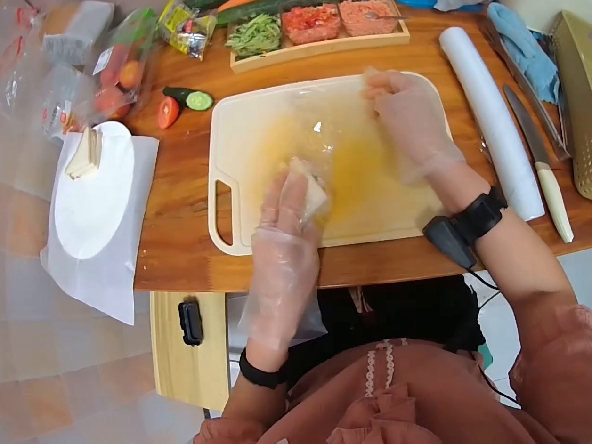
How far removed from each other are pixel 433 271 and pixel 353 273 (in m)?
0.10

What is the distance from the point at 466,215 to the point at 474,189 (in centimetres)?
3.0

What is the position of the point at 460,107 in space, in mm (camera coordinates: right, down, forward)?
(228, -163, 338)

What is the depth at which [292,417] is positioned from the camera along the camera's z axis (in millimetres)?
234

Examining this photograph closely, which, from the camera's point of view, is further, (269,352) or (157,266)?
(157,266)

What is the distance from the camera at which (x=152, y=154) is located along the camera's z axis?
0.41 metres

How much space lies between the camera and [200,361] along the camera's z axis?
646mm

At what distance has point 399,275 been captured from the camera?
0.33 m

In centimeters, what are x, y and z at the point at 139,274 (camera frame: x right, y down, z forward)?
(-24.3, 8.0, 39.7)

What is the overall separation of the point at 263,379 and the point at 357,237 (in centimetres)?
20.1

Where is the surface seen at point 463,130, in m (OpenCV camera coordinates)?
(0.224, -0.124, 0.331)

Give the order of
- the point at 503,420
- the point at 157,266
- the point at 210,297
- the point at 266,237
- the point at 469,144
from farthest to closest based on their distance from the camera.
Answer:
the point at 210,297, the point at 157,266, the point at 469,144, the point at 266,237, the point at 503,420

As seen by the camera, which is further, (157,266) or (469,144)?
(157,266)

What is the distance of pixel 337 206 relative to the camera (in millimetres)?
345

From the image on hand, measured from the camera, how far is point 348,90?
363 mm

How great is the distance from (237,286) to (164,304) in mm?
452

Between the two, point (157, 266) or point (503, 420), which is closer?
point (503, 420)

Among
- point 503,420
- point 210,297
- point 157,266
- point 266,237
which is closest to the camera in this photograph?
point 503,420

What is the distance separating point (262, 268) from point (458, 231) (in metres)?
0.21

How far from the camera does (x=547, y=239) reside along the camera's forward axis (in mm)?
288

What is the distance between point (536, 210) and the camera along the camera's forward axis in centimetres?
26.2

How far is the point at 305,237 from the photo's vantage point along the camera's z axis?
0.30 m

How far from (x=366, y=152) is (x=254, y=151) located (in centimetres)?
14.7
